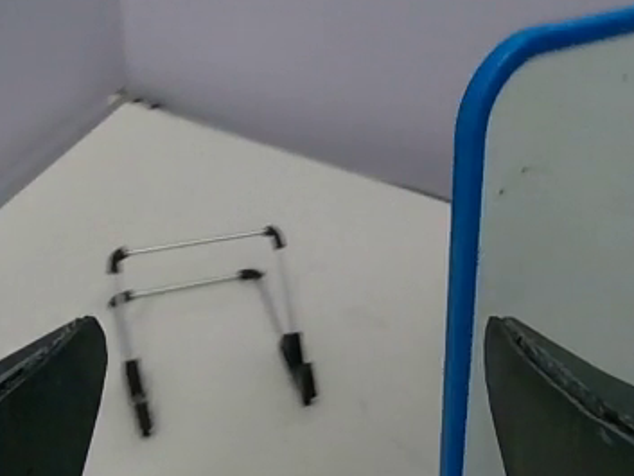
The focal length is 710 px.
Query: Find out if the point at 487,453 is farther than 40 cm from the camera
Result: no
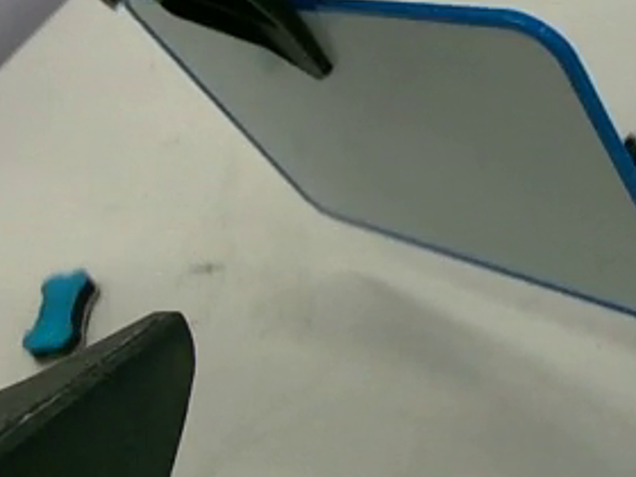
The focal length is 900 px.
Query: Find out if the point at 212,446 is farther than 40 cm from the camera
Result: yes
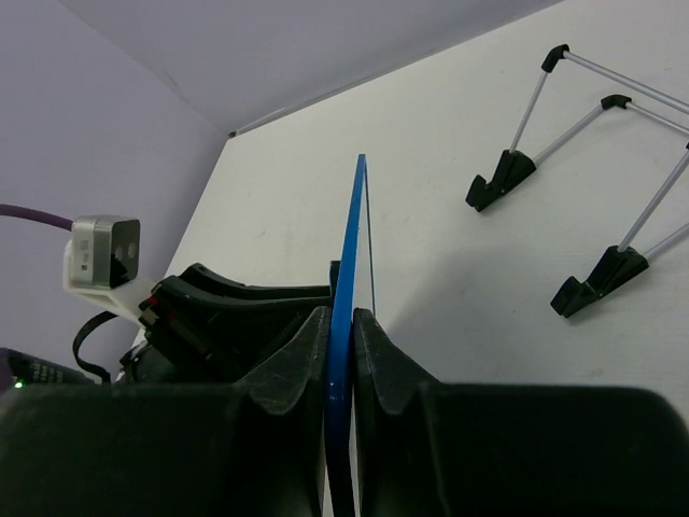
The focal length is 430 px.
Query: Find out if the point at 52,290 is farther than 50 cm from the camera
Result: yes
